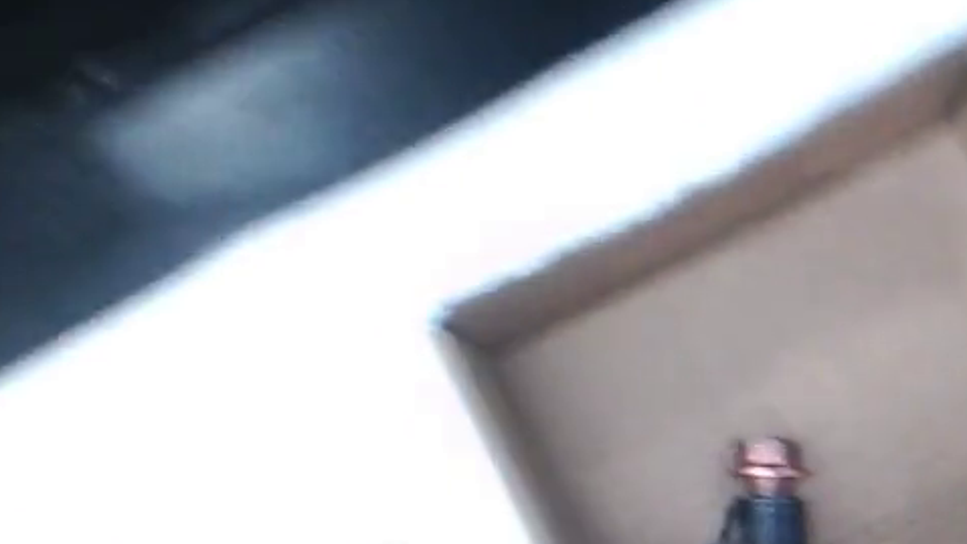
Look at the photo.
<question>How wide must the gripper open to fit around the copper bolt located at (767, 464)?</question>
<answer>The copper bolt located at (767, 464) is approximately 0.021 m in width.</answer>
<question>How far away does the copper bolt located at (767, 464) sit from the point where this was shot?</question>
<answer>From the viewpoint of this photo, the copper bolt located at (767, 464) is 0.324 m away.</answer>
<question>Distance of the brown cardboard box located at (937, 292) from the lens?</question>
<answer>The estimated depth of the brown cardboard box located at (937, 292) from the camera is 0.326 m.</answer>
